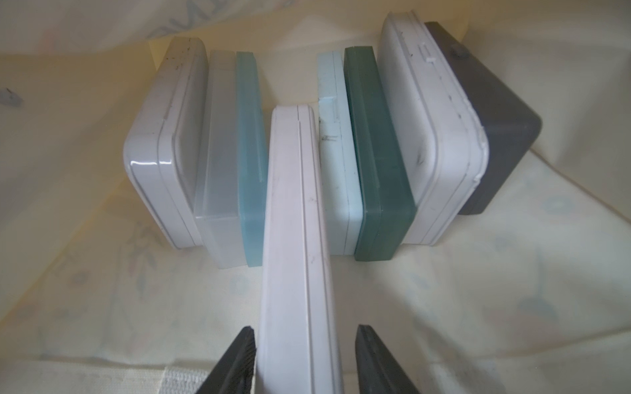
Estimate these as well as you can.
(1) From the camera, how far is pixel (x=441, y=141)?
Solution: Roughly 12.6 cm.
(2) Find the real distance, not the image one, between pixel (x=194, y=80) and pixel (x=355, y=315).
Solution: Roughly 20.9 cm.
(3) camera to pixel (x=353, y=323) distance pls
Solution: Roughly 15.8 cm.
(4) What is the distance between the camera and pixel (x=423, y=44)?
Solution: Roughly 17.6 cm.
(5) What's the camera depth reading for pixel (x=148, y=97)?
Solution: Roughly 15.3 cm.
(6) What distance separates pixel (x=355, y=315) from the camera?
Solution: Roughly 16.1 cm.
